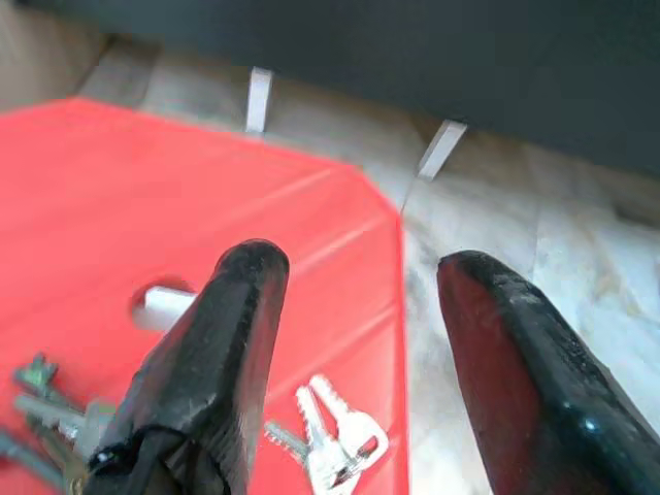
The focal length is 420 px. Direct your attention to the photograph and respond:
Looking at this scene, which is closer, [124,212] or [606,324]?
[124,212]

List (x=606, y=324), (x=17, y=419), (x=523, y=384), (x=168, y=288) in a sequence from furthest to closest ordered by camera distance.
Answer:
(x=606, y=324), (x=168, y=288), (x=17, y=419), (x=523, y=384)

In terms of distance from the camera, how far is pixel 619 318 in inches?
33.84

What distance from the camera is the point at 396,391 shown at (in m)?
0.210

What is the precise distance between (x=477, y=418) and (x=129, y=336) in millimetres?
166

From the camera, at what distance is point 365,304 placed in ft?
0.758

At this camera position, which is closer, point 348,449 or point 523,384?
point 523,384

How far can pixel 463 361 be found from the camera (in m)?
0.086

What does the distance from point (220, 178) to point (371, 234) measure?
0.324ft

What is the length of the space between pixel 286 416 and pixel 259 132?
76.2 cm

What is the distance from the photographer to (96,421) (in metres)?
0.161

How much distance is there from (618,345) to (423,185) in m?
0.510

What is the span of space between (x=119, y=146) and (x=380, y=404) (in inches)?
8.12

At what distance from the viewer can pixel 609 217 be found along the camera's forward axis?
1002 millimetres

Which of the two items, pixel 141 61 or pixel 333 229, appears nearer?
pixel 333 229

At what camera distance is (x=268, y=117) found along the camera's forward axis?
2.960 feet

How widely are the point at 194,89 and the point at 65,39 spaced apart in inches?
10.12

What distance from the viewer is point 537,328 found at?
6.3cm

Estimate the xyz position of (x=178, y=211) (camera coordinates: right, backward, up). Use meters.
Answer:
(-0.083, -0.231, 0.015)

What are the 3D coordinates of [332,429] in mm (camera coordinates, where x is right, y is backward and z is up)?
(2, -189, -88)

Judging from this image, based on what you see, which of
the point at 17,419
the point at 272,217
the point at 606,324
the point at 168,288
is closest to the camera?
the point at 17,419

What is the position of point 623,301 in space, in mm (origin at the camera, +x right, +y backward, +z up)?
(638, -884, -138)

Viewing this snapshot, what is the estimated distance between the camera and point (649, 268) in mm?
953
